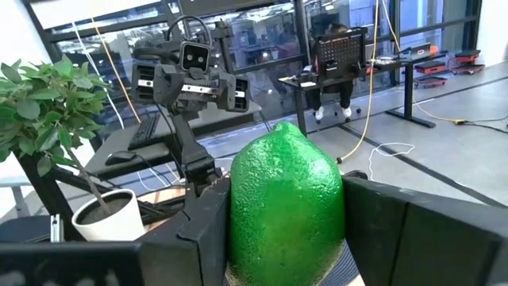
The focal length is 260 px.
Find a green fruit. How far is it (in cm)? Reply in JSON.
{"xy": [286, 226], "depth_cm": 8.3}
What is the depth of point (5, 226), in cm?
138.1
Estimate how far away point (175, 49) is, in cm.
46.5
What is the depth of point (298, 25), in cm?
358.8
